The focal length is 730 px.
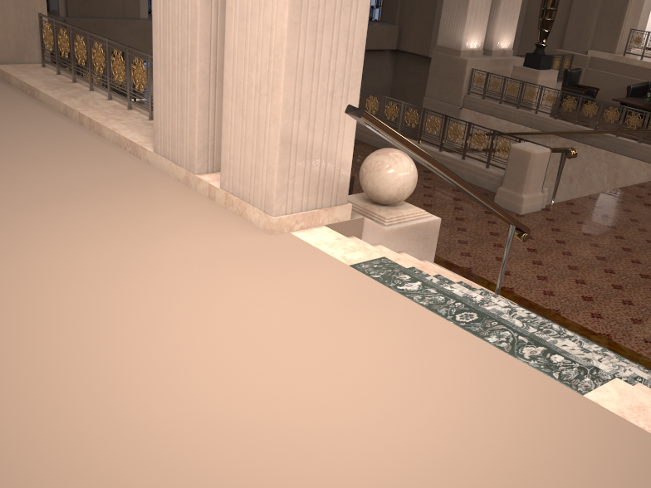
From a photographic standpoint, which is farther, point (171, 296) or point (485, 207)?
point (485, 207)

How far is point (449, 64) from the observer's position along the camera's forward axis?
1576cm

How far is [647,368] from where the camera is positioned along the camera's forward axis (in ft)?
18.4

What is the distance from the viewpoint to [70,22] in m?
16.7

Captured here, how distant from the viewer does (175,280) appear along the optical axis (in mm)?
4396

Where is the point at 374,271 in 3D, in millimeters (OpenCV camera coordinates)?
(324, 184, 4802)

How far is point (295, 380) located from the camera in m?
3.49

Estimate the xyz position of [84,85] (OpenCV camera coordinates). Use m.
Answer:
(-2.74, -1.78, 8.58)

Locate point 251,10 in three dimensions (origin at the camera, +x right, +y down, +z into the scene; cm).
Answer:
(-49, -153, 500)

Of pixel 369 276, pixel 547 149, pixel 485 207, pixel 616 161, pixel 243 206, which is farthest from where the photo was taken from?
pixel 616 161

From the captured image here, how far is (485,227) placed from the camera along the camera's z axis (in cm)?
878

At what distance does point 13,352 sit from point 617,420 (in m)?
2.91

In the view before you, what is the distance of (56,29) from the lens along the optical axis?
8810 mm

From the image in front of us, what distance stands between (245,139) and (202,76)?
2.36 feet

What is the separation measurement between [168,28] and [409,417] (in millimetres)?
3876

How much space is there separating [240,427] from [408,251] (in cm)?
344

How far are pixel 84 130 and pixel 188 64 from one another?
206 centimetres

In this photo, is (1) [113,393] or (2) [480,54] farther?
(2) [480,54]

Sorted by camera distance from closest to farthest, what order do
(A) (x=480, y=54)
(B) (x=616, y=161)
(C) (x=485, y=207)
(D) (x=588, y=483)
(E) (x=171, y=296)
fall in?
(D) (x=588, y=483), (E) (x=171, y=296), (C) (x=485, y=207), (B) (x=616, y=161), (A) (x=480, y=54)

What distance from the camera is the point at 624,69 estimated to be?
1772cm

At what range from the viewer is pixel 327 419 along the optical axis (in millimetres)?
3217

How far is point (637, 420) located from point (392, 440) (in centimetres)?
126

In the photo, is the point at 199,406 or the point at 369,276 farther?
the point at 369,276
